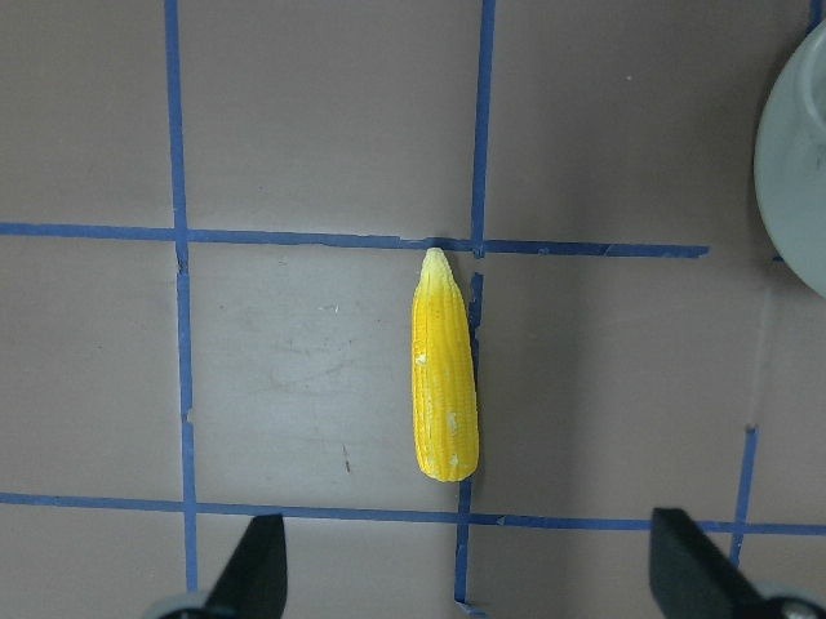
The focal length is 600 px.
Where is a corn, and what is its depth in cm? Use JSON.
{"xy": [445, 426], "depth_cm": 45.4}
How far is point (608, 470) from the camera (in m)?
0.51
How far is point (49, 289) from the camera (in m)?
0.49
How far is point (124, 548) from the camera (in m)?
0.53
